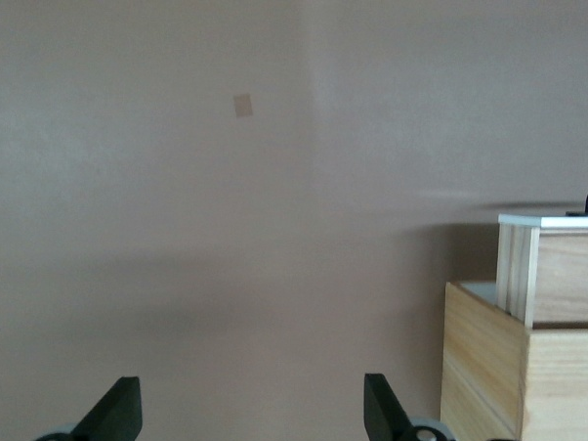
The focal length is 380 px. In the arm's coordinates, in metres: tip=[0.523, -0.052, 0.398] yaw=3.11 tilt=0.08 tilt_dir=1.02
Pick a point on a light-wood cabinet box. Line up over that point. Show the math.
Light-wood cabinet box: at (515, 378)
Where the gripper would land: (283, 236)
Offset right in the image ≈ 0.245 m
Offset up in the image ≈ -0.123 m
Image right, in the arm's axes = (cos(yaw), sin(yaw)) = (cos(3.11), sin(3.11)) = (-1.000, 0.032)
Image up, in the arm's axes = (-sin(yaw), cos(yaw)) = (-0.032, -1.000)
Move = offset right × image right + offset up × image up = 0.245 × (-1.000, 0.032) + (-0.123) × (-0.032, -1.000) = (-0.241, 0.131) m
Target = tip + move = (0.523, -0.052) + (-0.241, 0.131) = (0.282, 0.079) m
Length of the move = √((-0.241)² + 0.131²) = 0.274 m
Lined up already (within 0.02 m)? 0.274 ≥ 0.02, so no
